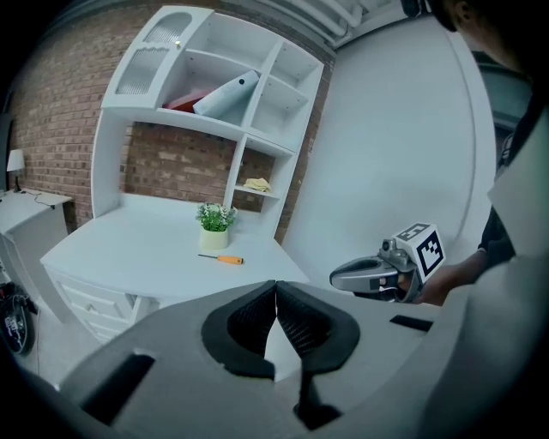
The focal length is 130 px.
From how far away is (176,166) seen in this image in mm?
661

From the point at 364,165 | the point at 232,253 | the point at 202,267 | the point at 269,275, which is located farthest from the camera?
the point at 364,165

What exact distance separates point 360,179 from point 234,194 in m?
0.809

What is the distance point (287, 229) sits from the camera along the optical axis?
120.8 centimetres

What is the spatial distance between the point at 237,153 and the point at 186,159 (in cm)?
36.6

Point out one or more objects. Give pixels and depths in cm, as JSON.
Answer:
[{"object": "screwdriver", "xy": [221, 258], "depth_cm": 44.7}]

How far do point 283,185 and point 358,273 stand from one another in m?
0.606

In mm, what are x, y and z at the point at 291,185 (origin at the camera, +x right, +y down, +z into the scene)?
(136, -270, 1067)

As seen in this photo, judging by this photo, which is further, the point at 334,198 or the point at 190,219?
the point at 334,198

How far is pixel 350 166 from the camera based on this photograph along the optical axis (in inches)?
27.69

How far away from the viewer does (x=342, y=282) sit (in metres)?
0.174

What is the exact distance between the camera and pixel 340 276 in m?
0.179

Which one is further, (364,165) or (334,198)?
(334,198)

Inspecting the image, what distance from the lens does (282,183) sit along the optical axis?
717 mm

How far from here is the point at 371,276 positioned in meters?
0.155

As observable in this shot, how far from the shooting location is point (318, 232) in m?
0.881

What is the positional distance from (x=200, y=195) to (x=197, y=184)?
0.076 m

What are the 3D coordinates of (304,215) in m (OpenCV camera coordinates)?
(0.241, -0.016, 1.025)
